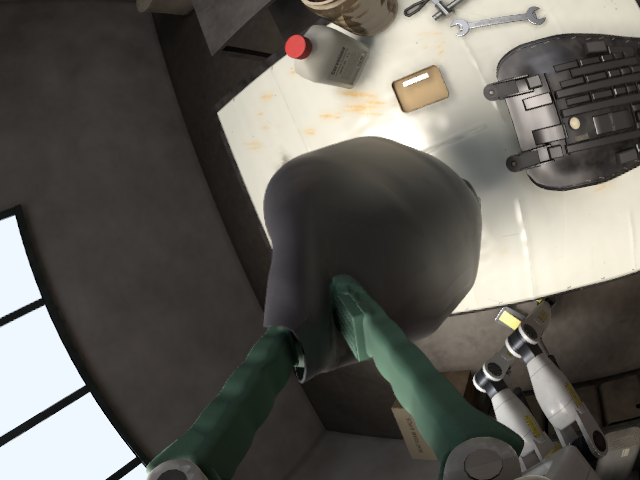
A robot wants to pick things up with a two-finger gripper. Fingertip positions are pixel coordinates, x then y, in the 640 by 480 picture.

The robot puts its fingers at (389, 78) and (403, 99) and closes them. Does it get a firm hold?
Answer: No

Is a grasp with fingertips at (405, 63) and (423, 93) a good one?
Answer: Yes

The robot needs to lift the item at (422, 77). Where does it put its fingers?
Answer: [[406, 67], [420, 90]]

